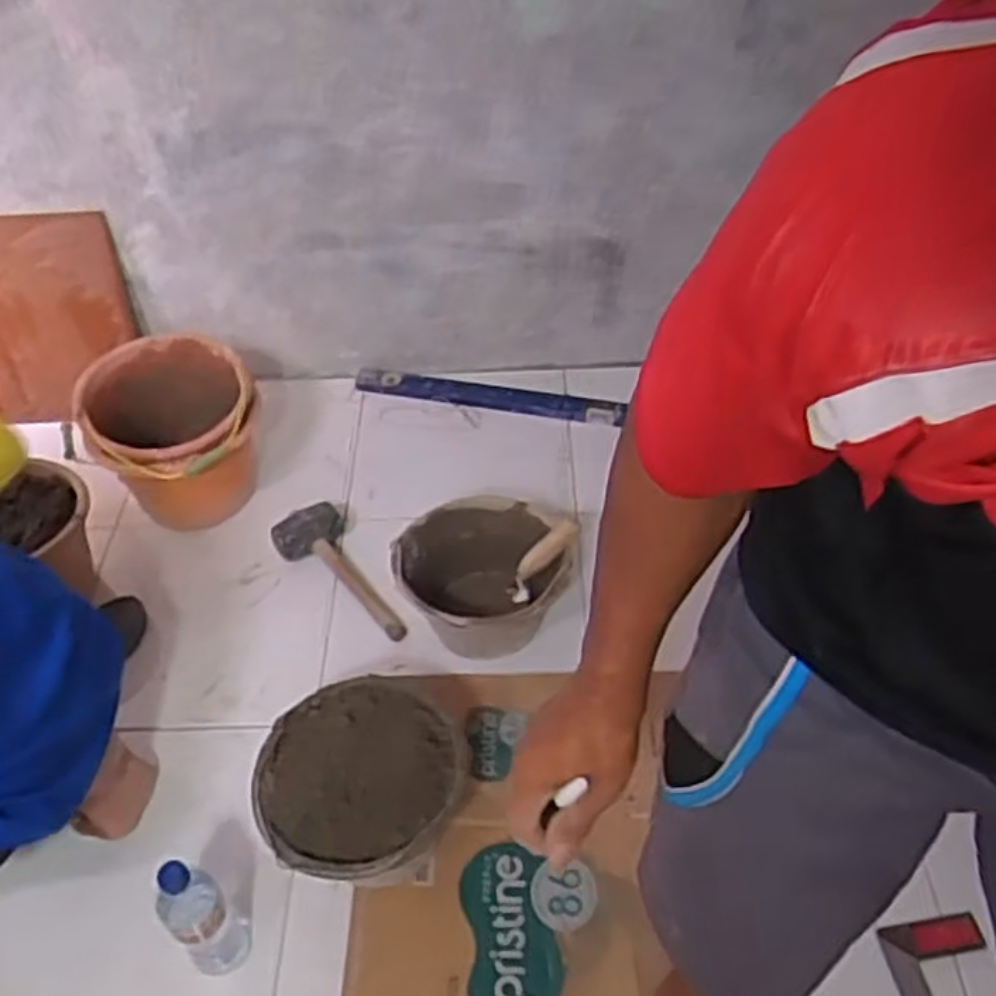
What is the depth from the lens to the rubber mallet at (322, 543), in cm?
151.2
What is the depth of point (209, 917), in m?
1.039
